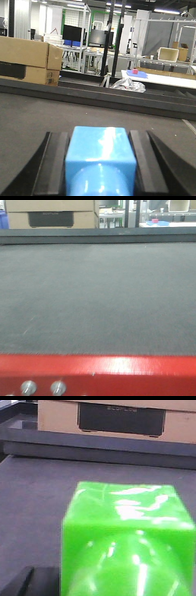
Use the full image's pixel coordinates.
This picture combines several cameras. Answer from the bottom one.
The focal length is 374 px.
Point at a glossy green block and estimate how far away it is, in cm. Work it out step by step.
Position in the image: (127, 538)
Opposite edges: (60, 582), (192, 582)
Size in pixels = 192 - 60 = 132 px
True size ≈ 3.1 cm
Depth = focal length · true size / size in pixels = 374 · 3.1 / 132 = 8.8 cm
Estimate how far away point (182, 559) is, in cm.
8.8
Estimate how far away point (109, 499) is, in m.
0.11
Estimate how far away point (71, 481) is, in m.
0.89
